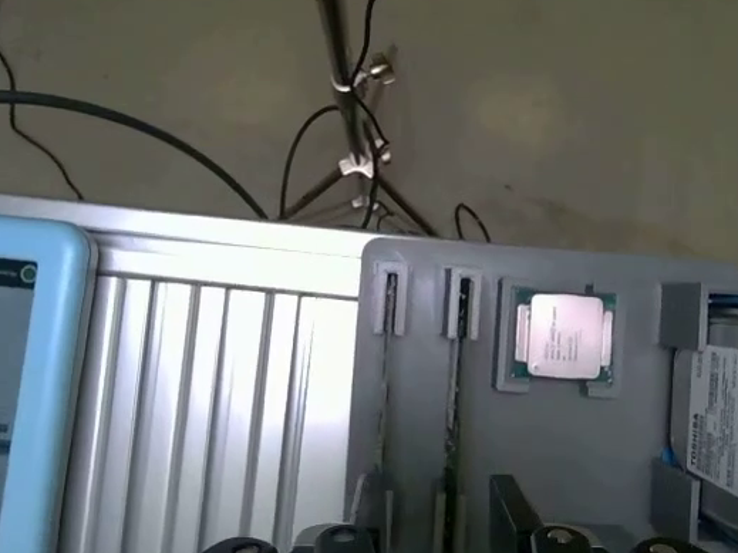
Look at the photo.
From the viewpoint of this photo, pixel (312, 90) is 117.2 cm away.
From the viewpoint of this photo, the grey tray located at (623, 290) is 29.0 cm away.
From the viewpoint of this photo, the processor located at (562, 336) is 27.7 cm away.
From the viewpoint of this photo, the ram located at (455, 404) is 28.7 cm away.
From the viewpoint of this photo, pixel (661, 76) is 116.9 cm away.
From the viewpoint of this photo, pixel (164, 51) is 118.1 cm away.
